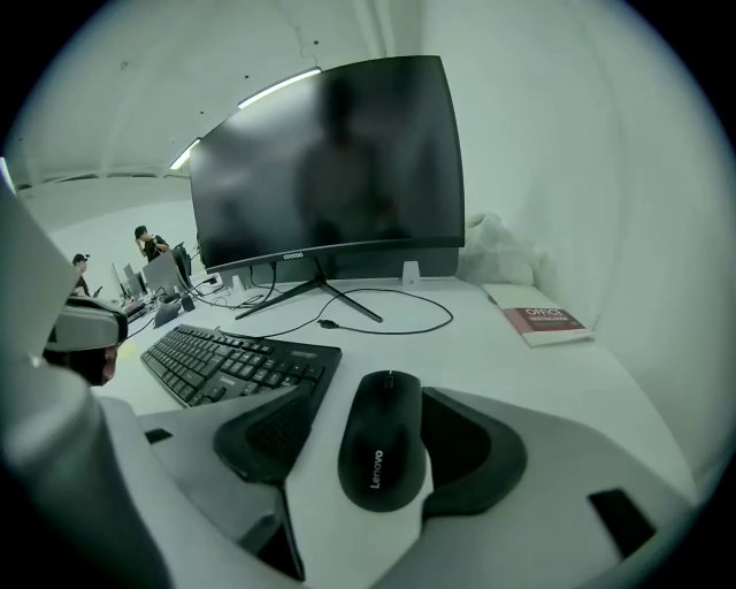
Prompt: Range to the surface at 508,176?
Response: 38.1 centimeters

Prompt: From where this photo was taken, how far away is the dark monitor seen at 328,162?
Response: 23.9 centimeters

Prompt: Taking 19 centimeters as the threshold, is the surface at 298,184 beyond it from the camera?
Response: yep

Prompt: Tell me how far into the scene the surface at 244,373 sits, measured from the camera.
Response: 15.7 centimeters

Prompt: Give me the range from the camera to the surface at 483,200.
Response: 43.8 centimeters

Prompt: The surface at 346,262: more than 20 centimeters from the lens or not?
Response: yep

